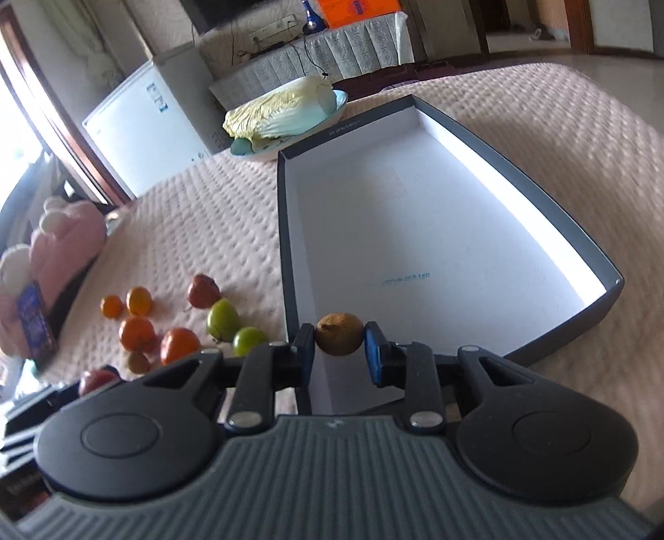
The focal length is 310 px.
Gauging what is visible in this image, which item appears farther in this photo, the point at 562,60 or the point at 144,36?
the point at 144,36

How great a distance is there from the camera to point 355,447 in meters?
0.048

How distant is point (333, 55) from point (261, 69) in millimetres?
429

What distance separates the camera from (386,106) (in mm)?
319

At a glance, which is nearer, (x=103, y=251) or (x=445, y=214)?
(x=445, y=214)

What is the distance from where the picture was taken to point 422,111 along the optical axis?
30.9 centimetres

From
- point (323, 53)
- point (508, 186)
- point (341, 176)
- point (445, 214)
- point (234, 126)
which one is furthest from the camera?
point (323, 53)

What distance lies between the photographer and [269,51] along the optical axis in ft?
5.637

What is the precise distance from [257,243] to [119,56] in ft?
8.872

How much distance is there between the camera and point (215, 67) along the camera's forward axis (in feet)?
6.080

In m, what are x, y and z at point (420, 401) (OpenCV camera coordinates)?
(0.019, 0.033, 0.063)

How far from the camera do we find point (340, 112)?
40.6cm

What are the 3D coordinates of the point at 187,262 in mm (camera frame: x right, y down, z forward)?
(-181, 9, 345)

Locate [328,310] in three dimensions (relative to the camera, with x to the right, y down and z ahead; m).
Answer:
(-0.005, 0.039, 0.214)

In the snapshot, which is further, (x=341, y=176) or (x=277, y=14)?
(x=277, y=14)

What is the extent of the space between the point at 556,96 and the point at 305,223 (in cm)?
37.4

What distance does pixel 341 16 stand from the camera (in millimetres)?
1286

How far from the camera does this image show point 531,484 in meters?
0.032

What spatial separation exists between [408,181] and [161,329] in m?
0.291

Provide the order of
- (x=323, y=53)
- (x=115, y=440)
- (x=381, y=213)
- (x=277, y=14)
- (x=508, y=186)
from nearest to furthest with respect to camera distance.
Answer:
(x=115, y=440)
(x=508, y=186)
(x=381, y=213)
(x=323, y=53)
(x=277, y=14)

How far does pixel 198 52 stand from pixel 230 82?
0.524 m

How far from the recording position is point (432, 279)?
0.657 feet

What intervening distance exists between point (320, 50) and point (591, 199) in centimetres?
166.4
